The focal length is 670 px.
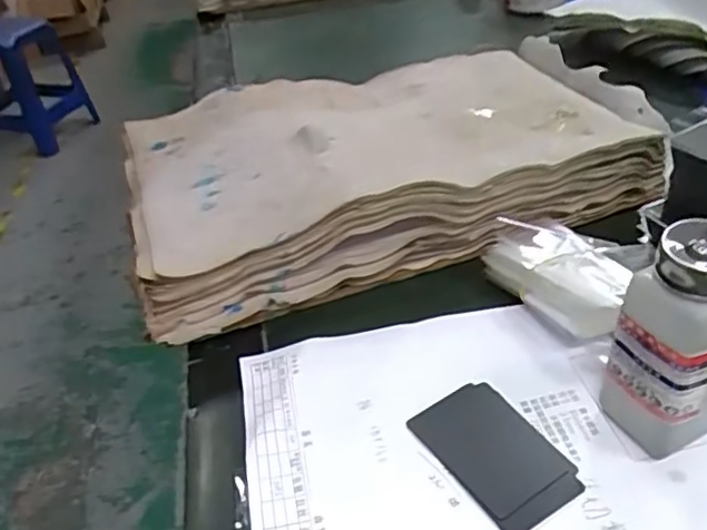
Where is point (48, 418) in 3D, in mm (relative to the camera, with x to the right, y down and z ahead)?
(-686, 345, 1540)

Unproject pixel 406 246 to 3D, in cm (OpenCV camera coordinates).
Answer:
(4.1, -1.4, 50.9)

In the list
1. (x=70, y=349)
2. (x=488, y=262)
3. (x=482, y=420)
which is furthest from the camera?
(x=70, y=349)

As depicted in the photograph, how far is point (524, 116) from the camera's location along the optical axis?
1.884 feet

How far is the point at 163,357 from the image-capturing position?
1.656 metres

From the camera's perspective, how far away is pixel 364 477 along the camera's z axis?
37.5 centimetres

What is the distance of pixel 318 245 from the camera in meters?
0.481

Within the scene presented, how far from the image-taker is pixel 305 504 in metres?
0.360

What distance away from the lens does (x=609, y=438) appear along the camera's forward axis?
0.383 m

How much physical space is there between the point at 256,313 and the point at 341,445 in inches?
5.29

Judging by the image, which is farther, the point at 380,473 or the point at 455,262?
the point at 455,262

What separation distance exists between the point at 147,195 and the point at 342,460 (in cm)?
27.9

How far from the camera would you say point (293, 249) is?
1.550ft

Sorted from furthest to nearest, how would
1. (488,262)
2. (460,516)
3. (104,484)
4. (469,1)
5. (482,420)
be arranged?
1. (104,484)
2. (469,1)
3. (488,262)
4. (482,420)
5. (460,516)

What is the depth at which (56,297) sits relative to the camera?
6.145 feet

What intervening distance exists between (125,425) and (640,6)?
1323mm

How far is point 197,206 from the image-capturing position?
0.518m

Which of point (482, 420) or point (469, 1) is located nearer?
point (482, 420)

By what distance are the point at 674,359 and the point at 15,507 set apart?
1.346 meters

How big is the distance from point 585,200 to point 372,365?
0.776 feet

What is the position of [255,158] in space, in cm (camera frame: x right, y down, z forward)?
(-7.8, -8.5, 53.9)

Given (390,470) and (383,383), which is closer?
(390,470)

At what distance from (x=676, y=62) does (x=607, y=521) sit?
2.052 ft
